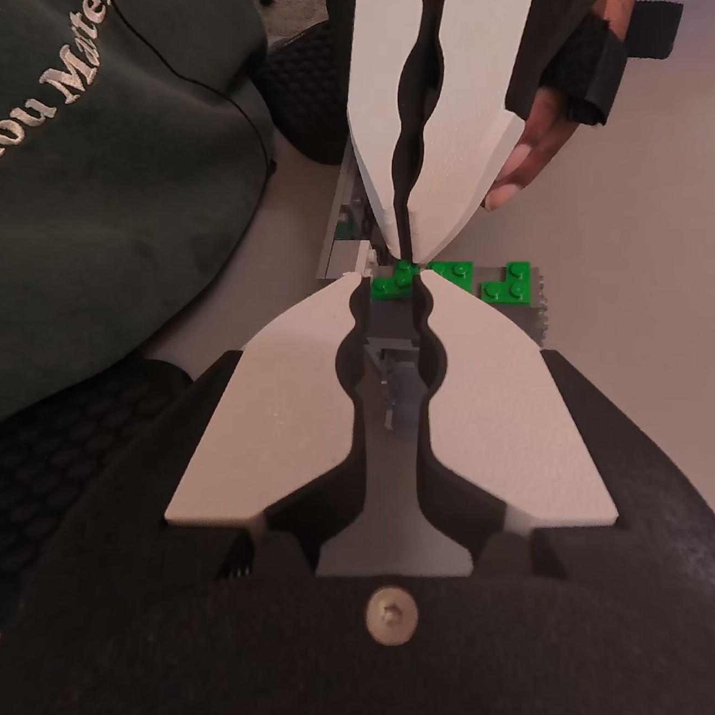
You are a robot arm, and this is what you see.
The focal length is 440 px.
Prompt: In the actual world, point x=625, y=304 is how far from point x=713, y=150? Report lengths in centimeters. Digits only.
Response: 13.8

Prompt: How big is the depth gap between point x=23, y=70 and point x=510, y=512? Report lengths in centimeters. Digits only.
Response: 13.9

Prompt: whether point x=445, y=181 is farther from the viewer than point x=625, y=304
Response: Nope.

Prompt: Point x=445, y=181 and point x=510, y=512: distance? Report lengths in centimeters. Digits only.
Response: 9.7

